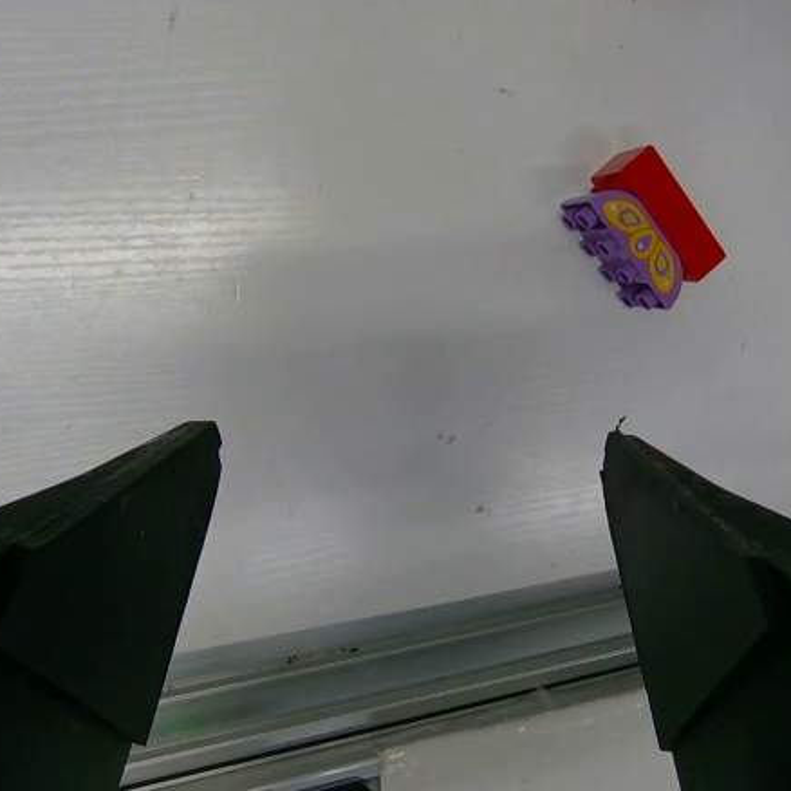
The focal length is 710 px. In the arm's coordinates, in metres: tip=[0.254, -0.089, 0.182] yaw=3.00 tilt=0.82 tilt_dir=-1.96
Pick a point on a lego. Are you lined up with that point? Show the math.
Lego: at (638, 259)
Going straight down, the gripper lands at: (323, 366)
Offset right in the image ≈ 0.134 m
Offset up in the image ≈ 0.048 m
Image right, in the arm's axes = (cos(yaw), sin(yaw)) = (cos(3.00), sin(3.00)) = (-0.990, 0.141)
Image up, in the arm's axes = (-sin(yaw), cos(yaw)) = (-0.141, -0.990)
Move = offset right · image right + offset up · image up = 0.134 · (-0.990, 0.141) + 0.048 · (-0.141, -0.990) = (-0.139, -0.029) m
Goal = tip + move = (0.254, -0.089) + (-0.139, -0.029) = (0.115, -0.118) m
Length of the move = √((-0.139)² + (-0.029)²) = 0.142 m
Lined up (within 0.02 m)? 0.142 ≥ 0.02, so no
